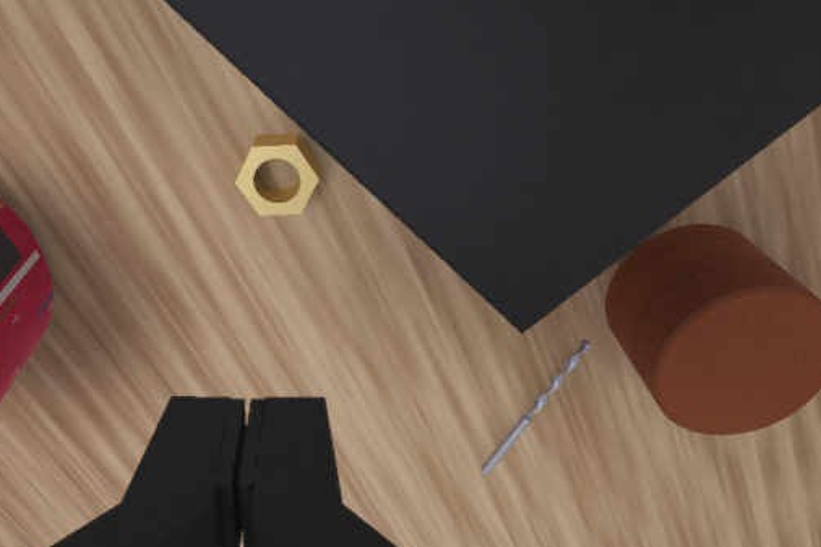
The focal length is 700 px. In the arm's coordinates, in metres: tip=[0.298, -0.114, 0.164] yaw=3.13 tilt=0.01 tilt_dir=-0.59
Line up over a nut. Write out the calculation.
Nut: at (270, 195)
Where the gripper would land: (292, 167)
Gap right in the image ≈ -0.006 m
Gap up in the image ≈ -0.006 m
Image right, in the arm's axes = (cos(yaw), sin(yaw)) = (cos(3.13), sin(3.13)) = (-1.000, 0.012)
Image up, in the arm's axes = (-sin(yaw), cos(yaw)) = (-0.012, -1.000)
Move = gap right × image right + gap up × image up = -0.006 × (-1.000, 0.012) + (-0.006) × (-0.012, -1.000) = (0.006, 0.006) m
Goal = tip + move = (0.298, -0.114) + (0.006, 0.006) = (0.304, -0.108) m
Length of the move = √(0.006² + 0.006²) = 0.008 m
Lined up to begin with (within 0.02 m)? 0.008 < 0.02, so yes
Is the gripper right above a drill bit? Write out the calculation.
Drill bit: at (533, 411)
Where the gripper would land: (292, 167)
Gap right in the image ≈ 0.078 m
Gap up in the image ≈ -0.082 m
Image right, in the arm's axes = (cos(yaw), sin(yaw)) = (cos(3.13), sin(3.13)) = (-1.000, 0.012)
Image up, in the arm's axes = (-sin(yaw), cos(yaw)) = (-0.012, -1.000)
Move = gap right × image right + gap up × image up = 0.078 × (-1.000, 0.012) + (-0.082) × (-0.012, -1.000) = (-0.077, 0.083) m
Goal = tip + move = (0.298, -0.114) + (-0.077, 0.083) = (0.221, -0.031) m
Length of the move = √((-0.077)² + 0.083²) = 0.113 m
Lined up (within 0.02 m)? 0.113 ≥ 0.02, so no
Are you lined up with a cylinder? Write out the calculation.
Cylinder: at (719, 330)
Where the gripper would land: (292, 167)
Gap right in the image ≈ 0.107 m
Gap up in the image ≈ -0.027 m
Image right, in the arm's axes = (cos(yaw), sin(yaw)) = (cos(3.13), sin(3.13)) = (-1.000, 0.012)
Image up, in the arm's axes = (-sin(yaw), cos(yaw)) = (-0.012, -1.000)
Move = gap right × image right + gap up × image up = 0.107 × (-1.000, 0.012) + (-0.027) × (-0.012, -1.000) = (-0.107, 0.028) m
Goal = tip + move = (0.298, -0.114) + (-0.107, 0.028) = (0.191, -0.086) m
Length of the move = √((-0.107)² + 0.028²) = 0.111 m
Lined up (within 0.02 m)? 0.111 ≥ 0.02, so no
